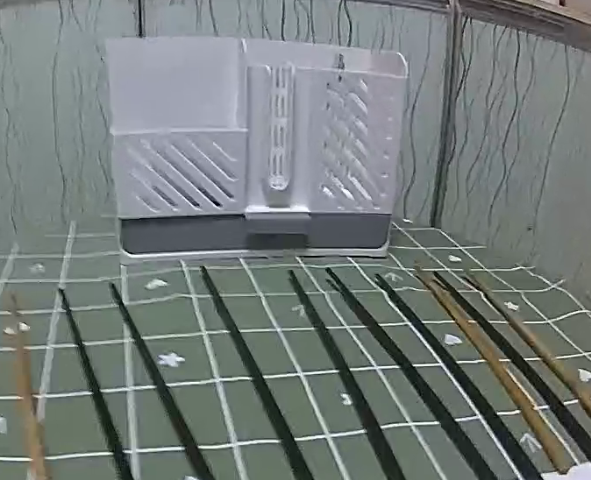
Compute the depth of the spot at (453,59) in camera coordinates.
755 mm.
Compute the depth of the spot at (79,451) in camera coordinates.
222 mm.
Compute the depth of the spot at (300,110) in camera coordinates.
426 mm.
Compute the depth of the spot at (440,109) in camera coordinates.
791 mm.
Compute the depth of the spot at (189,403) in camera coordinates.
268 mm.
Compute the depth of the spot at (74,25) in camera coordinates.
712 mm.
